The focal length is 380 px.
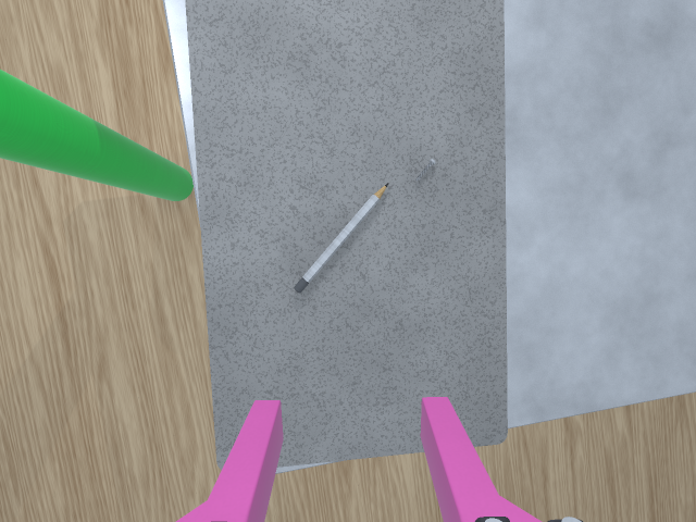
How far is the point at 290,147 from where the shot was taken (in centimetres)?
31.7

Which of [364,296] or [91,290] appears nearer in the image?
[364,296]

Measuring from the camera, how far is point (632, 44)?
34.4 centimetres

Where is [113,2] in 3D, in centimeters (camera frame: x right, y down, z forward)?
(-57.0, -62.8, 91.4)

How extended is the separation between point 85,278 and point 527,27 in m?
1.060

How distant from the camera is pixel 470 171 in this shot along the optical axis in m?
0.336

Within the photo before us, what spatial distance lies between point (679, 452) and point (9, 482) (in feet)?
6.293

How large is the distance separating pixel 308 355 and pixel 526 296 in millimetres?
209

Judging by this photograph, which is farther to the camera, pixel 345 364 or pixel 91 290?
pixel 91 290

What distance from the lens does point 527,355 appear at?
1.163 feet

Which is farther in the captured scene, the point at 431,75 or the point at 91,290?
the point at 91,290

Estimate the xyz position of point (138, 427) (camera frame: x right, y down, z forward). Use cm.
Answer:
(-55.2, 44.0, 99.1)

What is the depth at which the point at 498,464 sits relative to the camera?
3.648ft

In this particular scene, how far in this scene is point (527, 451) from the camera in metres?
1.119

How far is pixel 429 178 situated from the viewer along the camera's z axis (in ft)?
1.089

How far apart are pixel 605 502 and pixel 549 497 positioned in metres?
0.187

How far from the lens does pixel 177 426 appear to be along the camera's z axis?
100.2 centimetres
